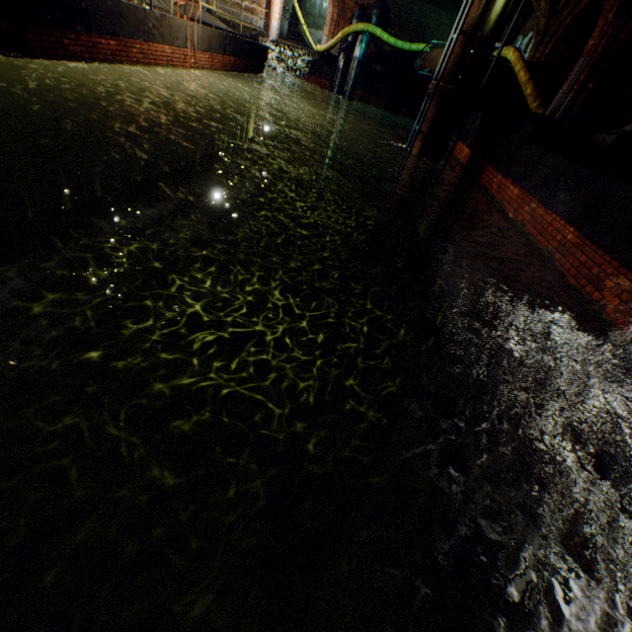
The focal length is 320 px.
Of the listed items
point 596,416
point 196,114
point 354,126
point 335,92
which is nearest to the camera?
point 596,416

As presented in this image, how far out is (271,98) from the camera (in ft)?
72.3

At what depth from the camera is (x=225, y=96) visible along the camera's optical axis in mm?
13852

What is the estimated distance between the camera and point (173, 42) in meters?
9.48

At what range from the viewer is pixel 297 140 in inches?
894

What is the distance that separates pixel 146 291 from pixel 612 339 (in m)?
8.55

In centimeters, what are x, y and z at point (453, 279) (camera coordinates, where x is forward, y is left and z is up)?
(819, -357, 93)

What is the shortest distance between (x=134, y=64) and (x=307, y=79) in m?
15.9

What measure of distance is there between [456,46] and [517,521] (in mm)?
10024

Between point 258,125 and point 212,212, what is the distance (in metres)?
14.9

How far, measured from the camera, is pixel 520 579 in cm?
383

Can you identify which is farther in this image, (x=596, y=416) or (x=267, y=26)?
(x=267, y=26)

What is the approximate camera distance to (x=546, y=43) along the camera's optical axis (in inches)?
483

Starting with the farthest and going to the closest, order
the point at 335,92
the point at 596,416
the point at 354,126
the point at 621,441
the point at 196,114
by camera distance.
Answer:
the point at 354,126 → the point at 335,92 → the point at 196,114 → the point at 596,416 → the point at 621,441

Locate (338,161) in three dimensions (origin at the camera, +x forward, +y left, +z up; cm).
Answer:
(2236, -157, 1094)

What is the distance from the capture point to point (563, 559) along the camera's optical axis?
3.36 m

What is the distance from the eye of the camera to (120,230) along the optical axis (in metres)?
8.69

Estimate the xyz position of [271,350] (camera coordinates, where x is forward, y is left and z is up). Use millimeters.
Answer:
(7613, 1083, -821)

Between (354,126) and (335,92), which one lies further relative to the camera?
(354,126)

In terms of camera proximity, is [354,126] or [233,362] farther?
[354,126]

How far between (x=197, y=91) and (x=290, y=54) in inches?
590

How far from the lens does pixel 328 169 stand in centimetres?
2109

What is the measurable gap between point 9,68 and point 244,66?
1152 cm
